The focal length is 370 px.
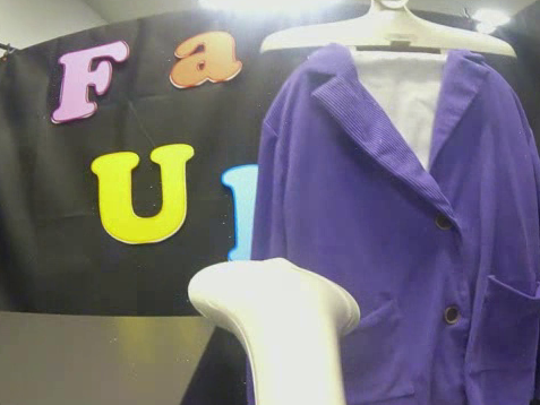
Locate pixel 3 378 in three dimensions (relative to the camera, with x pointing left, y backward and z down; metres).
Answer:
(0.323, -0.302, 0.211)

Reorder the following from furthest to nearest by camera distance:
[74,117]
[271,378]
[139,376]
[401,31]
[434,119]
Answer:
[74,117] > [401,31] > [434,119] > [139,376] > [271,378]

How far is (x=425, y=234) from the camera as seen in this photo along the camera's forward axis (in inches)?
15.99

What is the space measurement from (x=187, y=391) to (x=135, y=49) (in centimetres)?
118.8

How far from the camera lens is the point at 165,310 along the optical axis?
0.996m

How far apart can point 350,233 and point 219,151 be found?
2.371 ft

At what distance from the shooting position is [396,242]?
414 mm

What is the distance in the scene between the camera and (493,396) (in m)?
0.355

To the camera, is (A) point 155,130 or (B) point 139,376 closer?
(B) point 139,376

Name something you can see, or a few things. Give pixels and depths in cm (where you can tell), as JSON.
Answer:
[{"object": "purple corduroy jacket", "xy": [408, 246], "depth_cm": 41.0}, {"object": "white plastic hanger", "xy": [390, 28]}, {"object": "white shirt", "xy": [411, 104], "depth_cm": 44.0}]

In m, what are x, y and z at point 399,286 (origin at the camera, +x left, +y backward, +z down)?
(-0.152, -0.407, 0.111)

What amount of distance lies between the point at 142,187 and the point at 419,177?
2.777 ft

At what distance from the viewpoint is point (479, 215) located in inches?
15.54

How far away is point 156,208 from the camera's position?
1.043 meters

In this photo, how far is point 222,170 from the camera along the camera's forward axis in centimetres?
106.4

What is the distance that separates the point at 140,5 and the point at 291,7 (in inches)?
90.17

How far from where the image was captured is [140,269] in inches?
39.74

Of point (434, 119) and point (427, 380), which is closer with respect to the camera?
point (427, 380)
